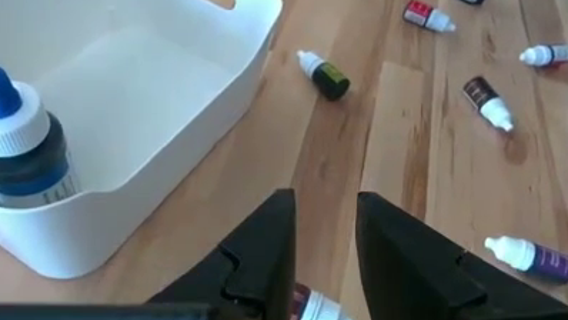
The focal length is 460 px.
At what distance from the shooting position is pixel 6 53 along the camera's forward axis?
0.28m

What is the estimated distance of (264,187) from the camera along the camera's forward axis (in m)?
0.29

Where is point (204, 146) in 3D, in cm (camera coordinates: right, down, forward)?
(-4.8, -0.9, 28.4)

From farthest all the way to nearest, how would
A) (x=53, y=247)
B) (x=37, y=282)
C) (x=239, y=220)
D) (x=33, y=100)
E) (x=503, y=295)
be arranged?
(x=239, y=220)
(x=37, y=282)
(x=53, y=247)
(x=33, y=100)
(x=503, y=295)

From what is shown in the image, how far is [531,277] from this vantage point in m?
0.28

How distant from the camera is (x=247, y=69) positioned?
0.27 metres

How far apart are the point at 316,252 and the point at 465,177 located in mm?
125

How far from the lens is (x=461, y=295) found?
0.06 metres

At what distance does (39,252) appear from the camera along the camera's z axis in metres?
0.21

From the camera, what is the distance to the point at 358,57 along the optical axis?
0.38 metres

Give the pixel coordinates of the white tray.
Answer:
(217,30)

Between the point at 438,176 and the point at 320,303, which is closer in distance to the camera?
the point at 320,303

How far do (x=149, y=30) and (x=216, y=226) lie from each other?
0.17 m

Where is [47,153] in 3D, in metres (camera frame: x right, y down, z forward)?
(-0.095, -0.003, 0.187)

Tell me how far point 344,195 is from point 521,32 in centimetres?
28.7

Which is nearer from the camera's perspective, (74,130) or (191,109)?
(74,130)

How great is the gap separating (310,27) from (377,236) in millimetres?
333

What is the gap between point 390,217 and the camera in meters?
0.09
